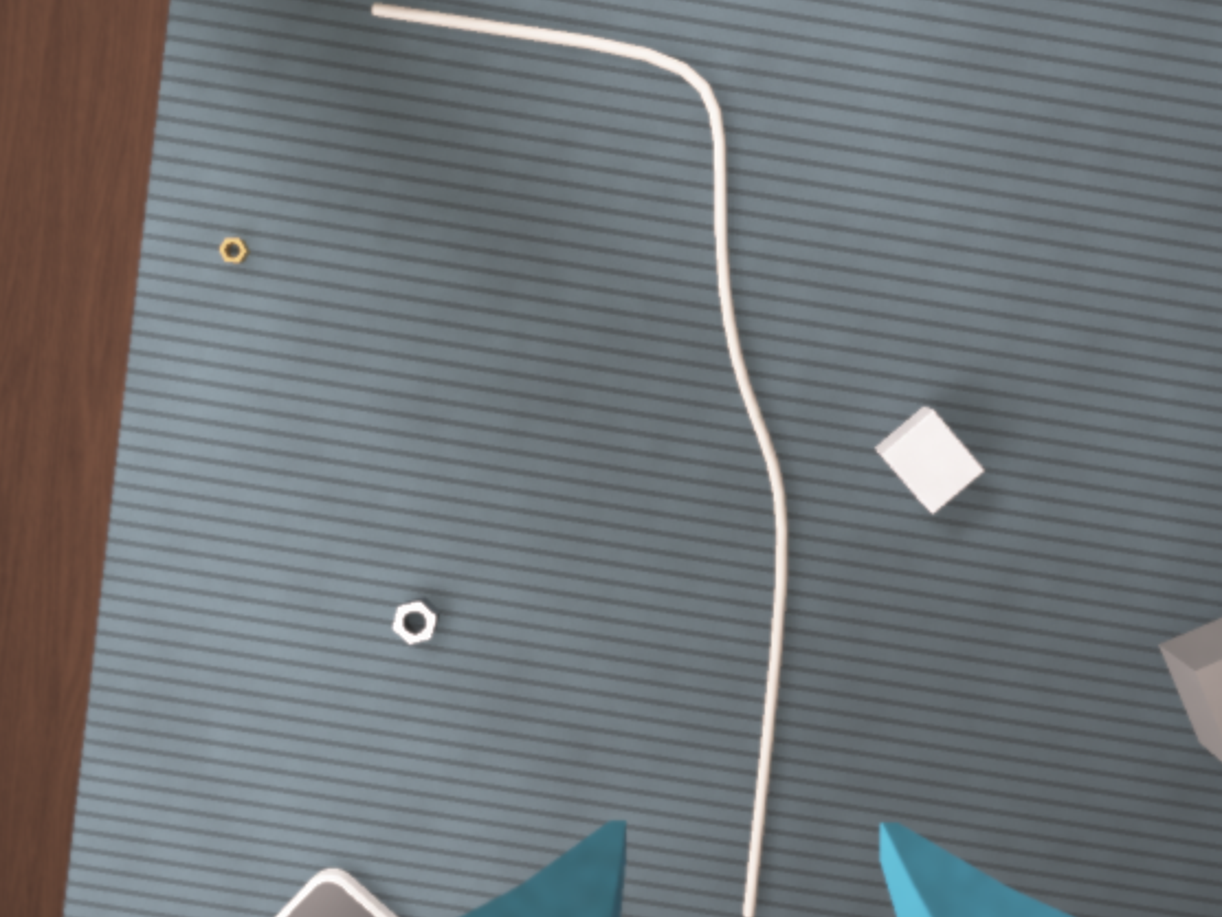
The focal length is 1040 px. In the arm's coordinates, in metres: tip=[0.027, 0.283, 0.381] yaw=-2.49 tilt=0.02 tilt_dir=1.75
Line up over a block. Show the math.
Block: pixel (930, 458)
Going straight down, the gripper lands at: (714, 484)
Gap right in the image ~ 0.088 m
Gap up in the image ~ 0.015 m
Image right, in the arm's axes = (cos(yaw), sin(yaw)) = (cos(-2.49), sin(-2.49)) = (-0.795, -0.606)
Image up, in the arm's axes = (-sin(yaw), cos(yaw)) = (0.606, -0.795)
Move = gap right * image right + gap up * image up = 0.088 * (-0.795, -0.606) + 0.015 * (0.606, -0.795) = (-0.061, -0.065) m
Goal = tip + move = (0.027, 0.283) + (-0.061, -0.065) = (-0.034, 0.218) m
Length of the move = sqrt((-0.061)**2 + (-0.065)**2) = 0.089 m
Already lined up (within 0.02 m)? 0.089 >= 0.02, so no
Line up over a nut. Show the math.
Nut: pixel (407, 627)
Going straight down, the gripper lands at: (714, 484)
Gap right in the image ~ -0.130 m
Gap up in the image ~ -0.062 m
Image right, in the arm's axes = (cos(yaw), sin(yaw)) = (cos(-2.49), sin(-2.49)) = (-0.795, -0.606)
Image up, in the arm's axes = (-sin(yaw), cos(yaw)) = (0.606, -0.795)
Move = gap right * image right + gap up * image up = -0.130 * (-0.795, -0.606) + (-0.062) * (0.606, -0.795) = (0.066, 0.128) m
Goal = tip + move = (0.027, 0.283) + (0.066, 0.128) = (0.093, 0.411) m
Length of the move = sqrt(0.066**2 + 0.128**2) = 0.144 m
Already lined up (within 0.02 m)? 0.144 >= 0.02, so no
